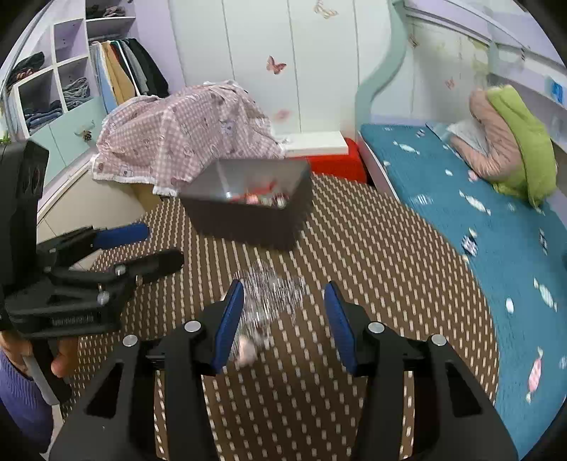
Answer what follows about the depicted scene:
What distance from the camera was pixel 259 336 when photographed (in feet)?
0.581

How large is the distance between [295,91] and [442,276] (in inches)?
54.75

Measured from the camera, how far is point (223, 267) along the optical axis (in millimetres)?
241

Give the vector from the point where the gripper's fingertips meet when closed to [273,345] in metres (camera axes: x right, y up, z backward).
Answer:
(-0.009, -0.062, -0.040)

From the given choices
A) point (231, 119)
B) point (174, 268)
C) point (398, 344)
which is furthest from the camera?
point (231, 119)

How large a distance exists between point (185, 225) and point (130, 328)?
17.3cm

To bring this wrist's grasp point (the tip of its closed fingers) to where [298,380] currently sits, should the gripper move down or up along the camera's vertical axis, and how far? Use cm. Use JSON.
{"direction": "down", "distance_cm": 8.2}

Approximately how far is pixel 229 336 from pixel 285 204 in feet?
0.444

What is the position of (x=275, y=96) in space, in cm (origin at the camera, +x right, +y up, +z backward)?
(-4.8, 87.8, -123.2)

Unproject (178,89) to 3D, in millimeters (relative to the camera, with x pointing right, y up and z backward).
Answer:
(-697, 947, -1111)

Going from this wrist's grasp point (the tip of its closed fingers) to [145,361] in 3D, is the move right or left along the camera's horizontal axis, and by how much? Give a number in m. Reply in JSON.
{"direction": "left", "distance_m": 0.050}

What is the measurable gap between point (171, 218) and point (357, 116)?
1.371 metres

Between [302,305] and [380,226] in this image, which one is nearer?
[302,305]

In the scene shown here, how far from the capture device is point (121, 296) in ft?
0.281

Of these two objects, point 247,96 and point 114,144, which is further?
point 247,96

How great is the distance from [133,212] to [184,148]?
52.3cm

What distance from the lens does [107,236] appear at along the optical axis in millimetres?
151

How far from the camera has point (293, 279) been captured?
0.708ft

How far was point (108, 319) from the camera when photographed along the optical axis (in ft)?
0.237

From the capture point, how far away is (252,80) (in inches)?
45.43

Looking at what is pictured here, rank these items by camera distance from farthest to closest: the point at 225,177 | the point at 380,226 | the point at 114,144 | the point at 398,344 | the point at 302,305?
1. the point at 114,144
2. the point at 225,177
3. the point at 380,226
4. the point at 302,305
5. the point at 398,344

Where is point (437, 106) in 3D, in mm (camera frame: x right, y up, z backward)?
(1100, 886, -1078)

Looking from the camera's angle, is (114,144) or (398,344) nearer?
(398,344)

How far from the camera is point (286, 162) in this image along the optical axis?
10.47 inches

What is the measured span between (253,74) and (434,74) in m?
1.241

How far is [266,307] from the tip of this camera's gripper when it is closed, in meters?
0.076

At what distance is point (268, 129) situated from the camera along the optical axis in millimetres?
1160
